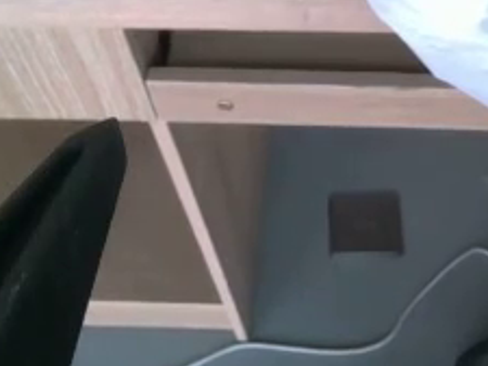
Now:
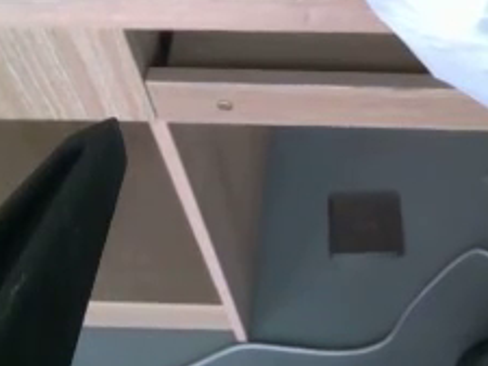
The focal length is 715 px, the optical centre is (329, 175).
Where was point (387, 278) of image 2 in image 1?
[387, 277]
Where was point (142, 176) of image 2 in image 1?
[142, 176]
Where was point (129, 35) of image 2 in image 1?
[128, 35]
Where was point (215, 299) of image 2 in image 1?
[215, 299]
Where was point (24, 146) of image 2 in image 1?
[24, 146]
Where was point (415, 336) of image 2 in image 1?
[415, 336]
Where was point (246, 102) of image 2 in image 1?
[247, 102]
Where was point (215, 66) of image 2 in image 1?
[216, 65]
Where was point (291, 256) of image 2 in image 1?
[291, 256]
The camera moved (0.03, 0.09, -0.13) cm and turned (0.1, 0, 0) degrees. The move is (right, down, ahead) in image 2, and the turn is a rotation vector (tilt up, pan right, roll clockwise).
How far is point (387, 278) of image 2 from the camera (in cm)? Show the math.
Match in image 1: (387, 277)
Lens distortion: small
Corrected for the turn = (387, 277) rotated by (-0.1, 0, 0) degrees = (387, 278)
Shift in x = 387 - 387 = 0 px, too small to triangulate
Depth by eye ≈ 108.1 cm
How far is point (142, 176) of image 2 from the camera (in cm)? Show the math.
Match in image 1: (142, 176)
Lens distortion: small
Corrected for the turn = (142, 176) rotated by (-0.1, 0, 0) degrees = (142, 177)
Shift in y = 177 - 176 = 1 px, too small to triangulate
Depth by eye ≈ 104.4 cm
